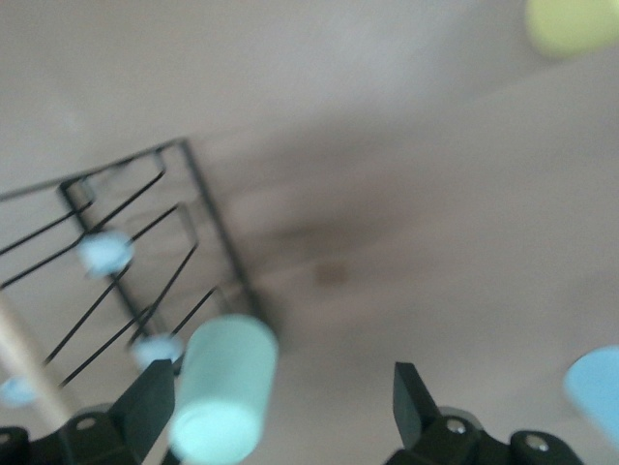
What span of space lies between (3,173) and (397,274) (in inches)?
15.28

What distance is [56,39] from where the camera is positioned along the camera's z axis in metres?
0.309

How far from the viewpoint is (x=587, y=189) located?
31.5 cm

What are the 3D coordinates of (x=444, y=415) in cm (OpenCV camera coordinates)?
(4.1, 5.6, 11.5)

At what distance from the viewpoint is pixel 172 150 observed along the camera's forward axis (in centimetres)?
33.3

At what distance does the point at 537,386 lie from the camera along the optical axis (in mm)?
386

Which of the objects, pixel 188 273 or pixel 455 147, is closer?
pixel 455 147

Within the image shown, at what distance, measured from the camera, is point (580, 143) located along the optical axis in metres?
0.304

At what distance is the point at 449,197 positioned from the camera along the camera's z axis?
0.328 metres

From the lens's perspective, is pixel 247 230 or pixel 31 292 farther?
pixel 31 292

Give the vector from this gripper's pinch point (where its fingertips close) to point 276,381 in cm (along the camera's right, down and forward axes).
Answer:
(-2.9, 10.2, 24.7)

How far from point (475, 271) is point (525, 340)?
95 millimetres

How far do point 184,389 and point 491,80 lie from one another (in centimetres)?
32.1

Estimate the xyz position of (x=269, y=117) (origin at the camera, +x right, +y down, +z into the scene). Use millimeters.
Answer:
(-36, -98, 317)

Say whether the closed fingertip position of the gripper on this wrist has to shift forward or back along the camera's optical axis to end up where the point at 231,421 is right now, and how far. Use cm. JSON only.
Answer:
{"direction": "forward", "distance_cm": 6.4}

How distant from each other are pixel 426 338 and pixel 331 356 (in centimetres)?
9.9

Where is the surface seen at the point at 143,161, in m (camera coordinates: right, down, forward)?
(-0.153, -0.066, 0.339)

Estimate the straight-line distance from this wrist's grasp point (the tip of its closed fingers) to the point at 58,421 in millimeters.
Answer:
140

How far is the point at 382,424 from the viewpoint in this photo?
42.0 centimetres

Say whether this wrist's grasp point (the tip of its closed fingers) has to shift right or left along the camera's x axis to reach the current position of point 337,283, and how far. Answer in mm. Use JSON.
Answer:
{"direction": "right", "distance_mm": 35}

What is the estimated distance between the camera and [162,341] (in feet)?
0.733

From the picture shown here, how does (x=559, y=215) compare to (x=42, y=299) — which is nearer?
(x=559, y=215)

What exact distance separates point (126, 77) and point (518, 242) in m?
0.373

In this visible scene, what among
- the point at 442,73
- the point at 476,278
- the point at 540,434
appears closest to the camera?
the point at 540,434

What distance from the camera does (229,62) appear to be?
305 mm

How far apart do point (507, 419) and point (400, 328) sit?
0.166 m

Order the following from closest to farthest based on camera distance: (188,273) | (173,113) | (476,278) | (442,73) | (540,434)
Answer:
(540,434)
(442,73)
(173,113)
(476,278)
(188,273)
